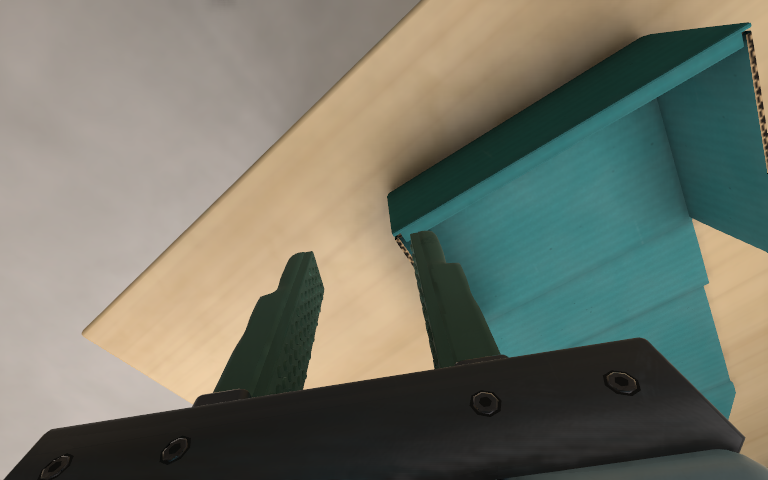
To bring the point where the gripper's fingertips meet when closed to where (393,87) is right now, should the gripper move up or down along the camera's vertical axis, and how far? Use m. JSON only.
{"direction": "up", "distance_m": 0.107}

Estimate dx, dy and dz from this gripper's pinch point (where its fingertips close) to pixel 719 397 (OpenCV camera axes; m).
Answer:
(0.345, 0.149, 0.209)

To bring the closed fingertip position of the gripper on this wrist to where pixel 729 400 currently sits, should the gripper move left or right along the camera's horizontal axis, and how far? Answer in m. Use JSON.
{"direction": "right", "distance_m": 0.357}

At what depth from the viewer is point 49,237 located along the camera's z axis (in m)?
1.05

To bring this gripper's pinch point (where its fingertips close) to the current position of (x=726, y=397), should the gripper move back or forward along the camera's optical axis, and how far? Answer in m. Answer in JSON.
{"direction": "forward", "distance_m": 0.209}

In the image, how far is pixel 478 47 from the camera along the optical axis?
0.22 m

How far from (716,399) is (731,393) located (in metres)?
0.01

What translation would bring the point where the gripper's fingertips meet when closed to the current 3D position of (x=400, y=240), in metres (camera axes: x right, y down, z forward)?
(0.018, -0.009, 0.062)

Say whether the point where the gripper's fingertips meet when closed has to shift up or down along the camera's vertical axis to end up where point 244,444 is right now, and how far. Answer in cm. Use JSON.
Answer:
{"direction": "down", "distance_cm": 2.3}

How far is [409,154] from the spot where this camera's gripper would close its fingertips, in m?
0.12

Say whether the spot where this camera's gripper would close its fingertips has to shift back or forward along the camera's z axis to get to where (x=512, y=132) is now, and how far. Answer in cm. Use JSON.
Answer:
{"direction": "forward", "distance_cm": 6.2}

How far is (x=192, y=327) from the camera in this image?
305 millimetres

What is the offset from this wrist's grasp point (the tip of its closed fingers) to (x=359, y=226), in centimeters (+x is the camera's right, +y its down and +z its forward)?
(-1.1, -2.0, 11.8)

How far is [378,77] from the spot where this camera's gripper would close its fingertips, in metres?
0.13

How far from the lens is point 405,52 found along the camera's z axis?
22.1 centimetres

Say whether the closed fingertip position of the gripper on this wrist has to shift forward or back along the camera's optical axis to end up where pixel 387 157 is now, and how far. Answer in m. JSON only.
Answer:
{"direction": "forward", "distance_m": 0.096}

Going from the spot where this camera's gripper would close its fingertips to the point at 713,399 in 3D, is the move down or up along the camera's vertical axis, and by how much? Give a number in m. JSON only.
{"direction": "down", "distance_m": 0.151}

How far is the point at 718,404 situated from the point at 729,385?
2.6 cm

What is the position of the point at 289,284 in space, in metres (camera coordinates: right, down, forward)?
(-0.033, 0.016, 0.126)

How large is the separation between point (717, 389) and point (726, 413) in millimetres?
43
